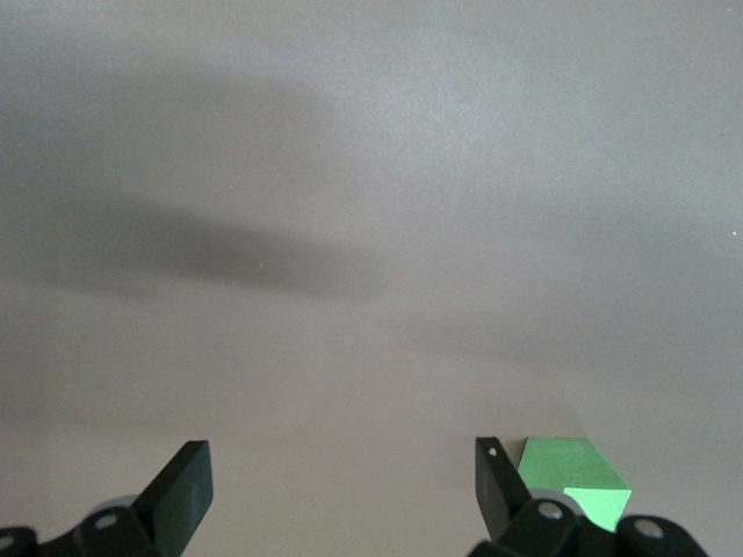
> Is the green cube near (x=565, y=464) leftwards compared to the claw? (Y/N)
N
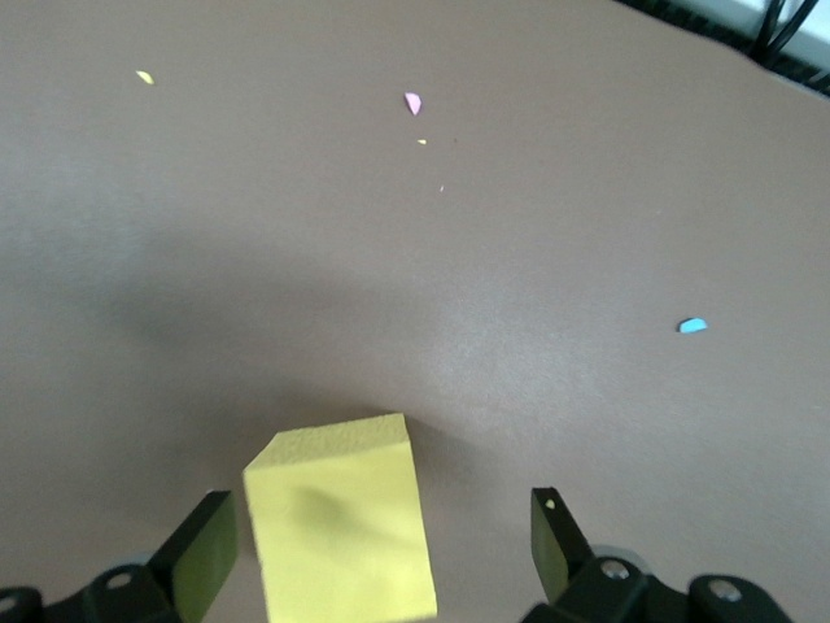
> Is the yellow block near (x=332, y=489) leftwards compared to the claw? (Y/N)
Y
